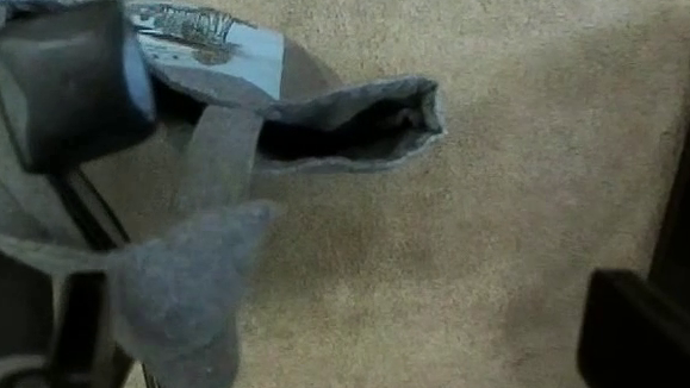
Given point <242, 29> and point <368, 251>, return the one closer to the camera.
Point <242, 29>.
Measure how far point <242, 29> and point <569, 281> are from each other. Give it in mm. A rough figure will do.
686 millimetres.
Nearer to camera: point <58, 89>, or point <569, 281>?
Point <58, 89>.
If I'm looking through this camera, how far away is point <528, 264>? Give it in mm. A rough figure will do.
1139 millimetres.
